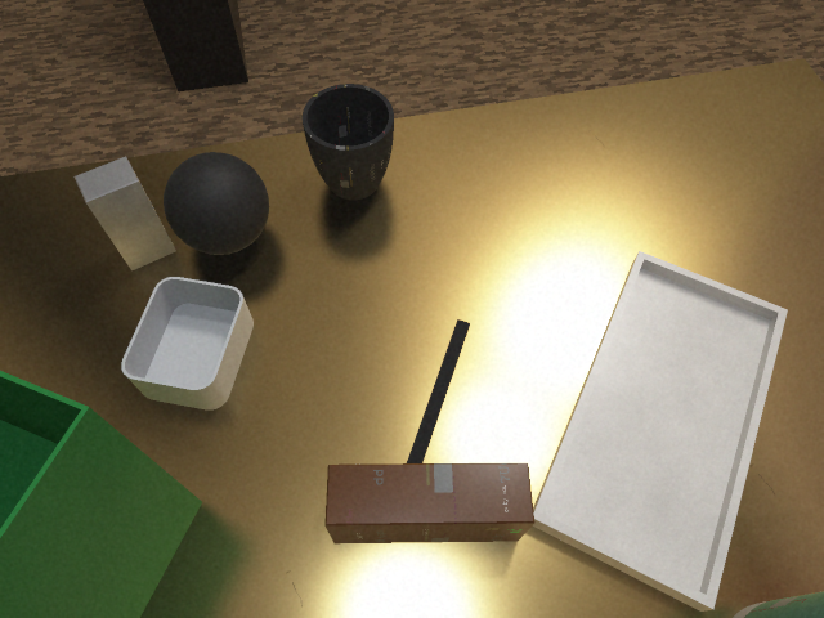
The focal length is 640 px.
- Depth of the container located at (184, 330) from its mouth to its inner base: 3 cm
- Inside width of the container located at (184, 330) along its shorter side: 5 cm
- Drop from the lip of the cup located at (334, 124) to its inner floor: 6 cm
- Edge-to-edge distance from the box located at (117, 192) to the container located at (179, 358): 4 cm
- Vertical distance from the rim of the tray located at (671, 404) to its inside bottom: 1 cm
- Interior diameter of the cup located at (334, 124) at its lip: 5 cm
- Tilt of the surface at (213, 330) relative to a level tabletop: 0 deg
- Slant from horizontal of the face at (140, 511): 90 deg
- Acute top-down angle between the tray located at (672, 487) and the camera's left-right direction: 63 deg
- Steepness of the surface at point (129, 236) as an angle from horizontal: 90 deg
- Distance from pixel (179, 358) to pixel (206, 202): 10 cm
